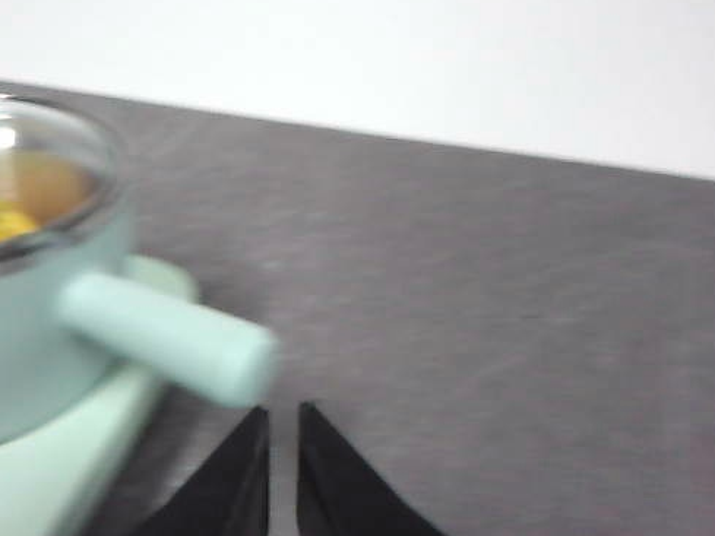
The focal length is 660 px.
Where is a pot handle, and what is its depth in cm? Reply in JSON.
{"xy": [208, 351], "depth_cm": 23.2}
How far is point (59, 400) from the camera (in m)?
0.28
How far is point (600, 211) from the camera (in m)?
0.60
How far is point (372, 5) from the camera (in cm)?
65.3
